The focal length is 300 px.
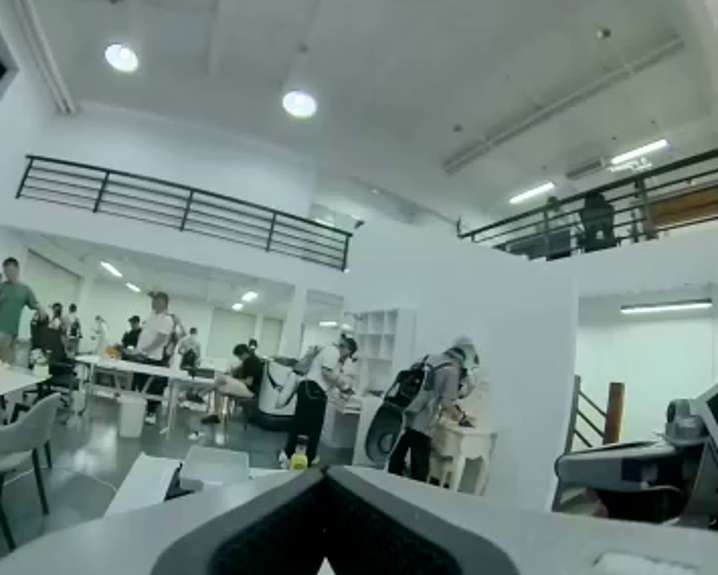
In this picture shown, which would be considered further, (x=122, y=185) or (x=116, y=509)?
(x=122, y=185)

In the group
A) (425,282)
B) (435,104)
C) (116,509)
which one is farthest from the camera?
(435,104)

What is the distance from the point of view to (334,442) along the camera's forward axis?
3674mm

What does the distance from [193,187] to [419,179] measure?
17.051ft

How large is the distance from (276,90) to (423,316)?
17.831 ft

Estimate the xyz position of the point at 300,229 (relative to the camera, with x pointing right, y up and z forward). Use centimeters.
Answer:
(-112.1, 112.6, 580.6)

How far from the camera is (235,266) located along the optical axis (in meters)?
5.044

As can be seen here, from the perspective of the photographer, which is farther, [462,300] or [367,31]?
[367,31]

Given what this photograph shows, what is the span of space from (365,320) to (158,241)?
366.0cm

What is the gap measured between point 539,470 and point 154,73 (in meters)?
8.158

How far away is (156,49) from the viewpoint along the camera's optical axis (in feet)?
13.661

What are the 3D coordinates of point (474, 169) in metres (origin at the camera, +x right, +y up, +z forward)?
(2.896, 2.968, 7.332)

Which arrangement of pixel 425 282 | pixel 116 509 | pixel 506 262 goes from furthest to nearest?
pixel 425 282 → pixel 506 262 → pixel 116 509

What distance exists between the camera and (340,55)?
15.794 ft

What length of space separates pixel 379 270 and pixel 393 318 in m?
1.153

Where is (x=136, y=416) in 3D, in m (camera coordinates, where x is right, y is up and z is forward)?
(-2.383, -1.369, 2.621)

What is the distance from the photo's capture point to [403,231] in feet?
14.672

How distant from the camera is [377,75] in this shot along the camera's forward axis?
5206 millimetres

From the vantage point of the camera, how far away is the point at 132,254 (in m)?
4.404

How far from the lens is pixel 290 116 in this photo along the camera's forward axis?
592.7cm

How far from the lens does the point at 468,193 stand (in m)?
8.080

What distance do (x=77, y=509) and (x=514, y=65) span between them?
25.530 ft

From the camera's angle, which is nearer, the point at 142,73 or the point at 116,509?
the point at 116,509
